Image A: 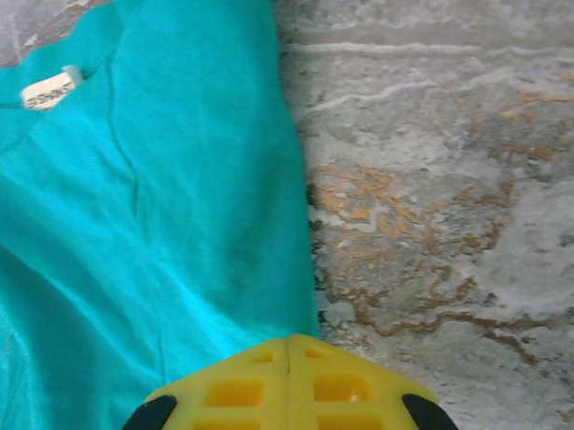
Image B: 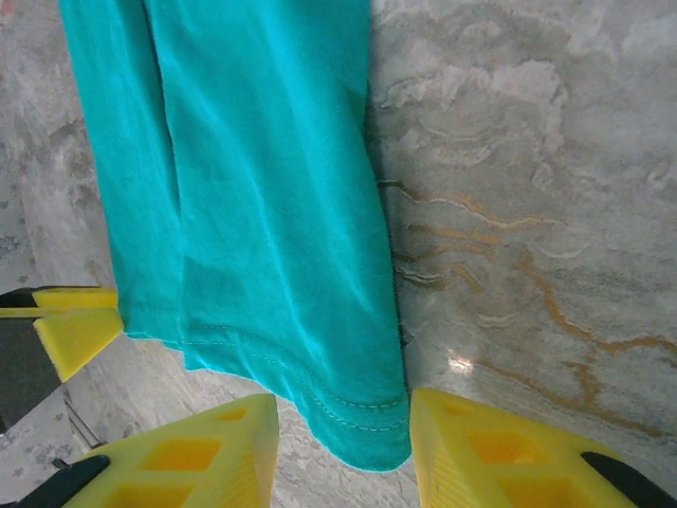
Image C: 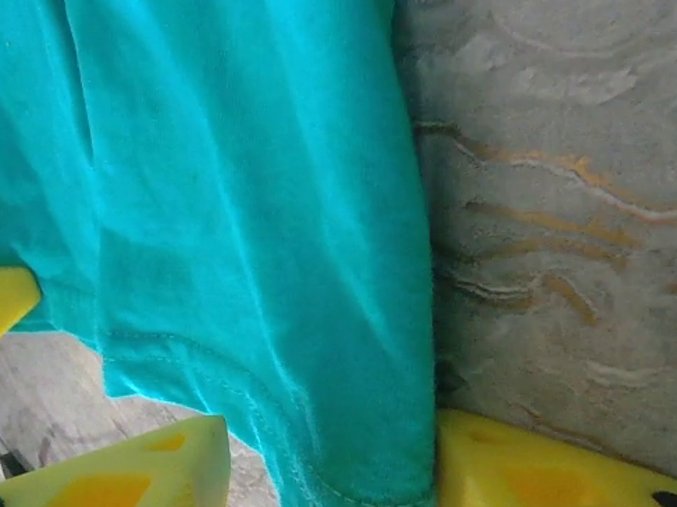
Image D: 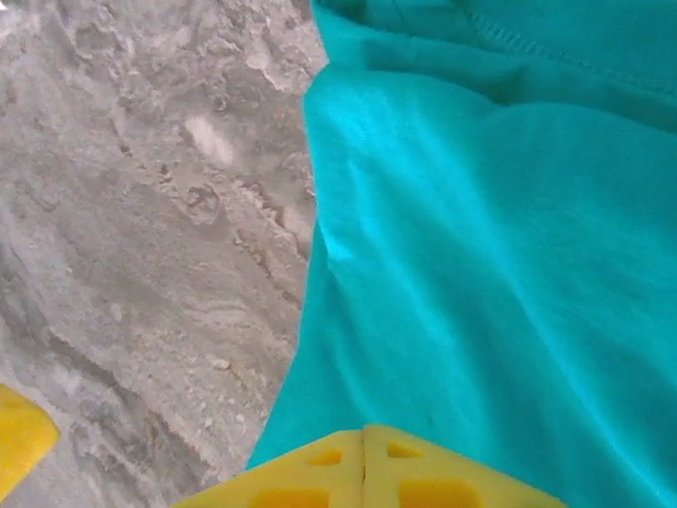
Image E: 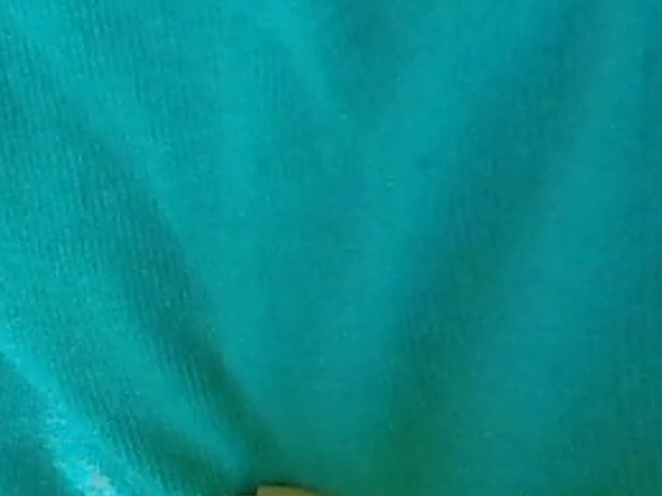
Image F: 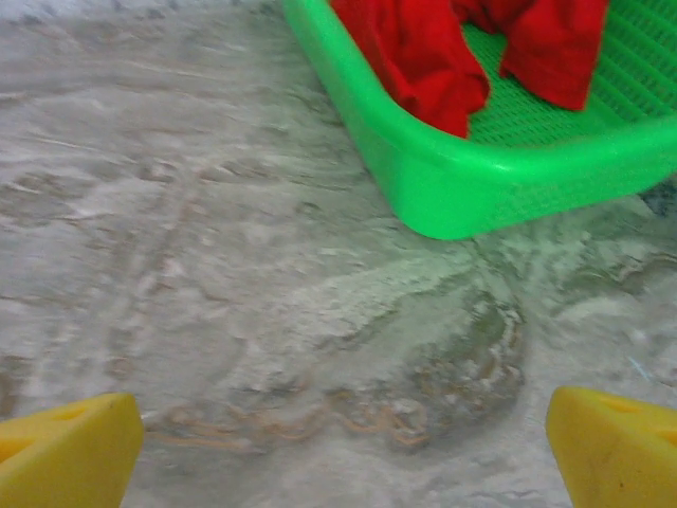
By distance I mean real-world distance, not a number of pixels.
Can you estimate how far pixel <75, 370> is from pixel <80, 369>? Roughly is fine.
2 millimeters
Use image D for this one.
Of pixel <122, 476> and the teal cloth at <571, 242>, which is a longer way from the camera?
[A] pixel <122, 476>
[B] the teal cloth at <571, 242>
A
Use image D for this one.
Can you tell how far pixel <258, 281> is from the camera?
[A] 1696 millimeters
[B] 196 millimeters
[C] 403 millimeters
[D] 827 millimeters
B
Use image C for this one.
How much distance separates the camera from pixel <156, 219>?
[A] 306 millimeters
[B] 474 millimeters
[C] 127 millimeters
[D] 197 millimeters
C
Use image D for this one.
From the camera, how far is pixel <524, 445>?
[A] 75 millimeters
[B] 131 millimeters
B
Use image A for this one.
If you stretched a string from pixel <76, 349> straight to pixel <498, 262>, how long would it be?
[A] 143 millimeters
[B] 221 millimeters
A
